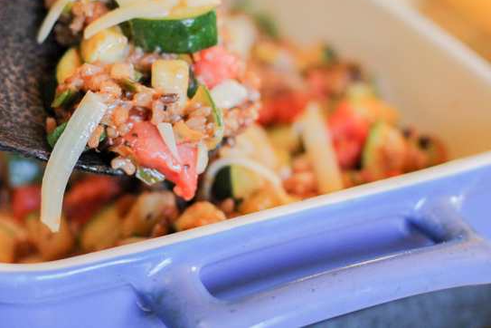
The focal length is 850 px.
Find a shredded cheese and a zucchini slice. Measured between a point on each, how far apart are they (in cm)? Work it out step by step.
Shredded cheese: at (68, 157), depth ≈ 25.0 cm
Zucchini slice: at (176, 30), depth ≈ 27.4 cm
Gap across the image ≈ 5.0 cm
Depth gap = 27.4 - 25.0 = 2.4 cm
Distance = √(gap across the image² + depth gap²) = √(5.0² + 2.4²) = 5.5 cm
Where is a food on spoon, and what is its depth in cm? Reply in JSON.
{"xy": [144, 69], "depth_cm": 27.8}
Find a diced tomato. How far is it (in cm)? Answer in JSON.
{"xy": [164, 158], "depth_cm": 26.2}
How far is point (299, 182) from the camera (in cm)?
32.7
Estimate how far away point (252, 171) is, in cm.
30.6
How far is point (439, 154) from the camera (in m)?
0.353
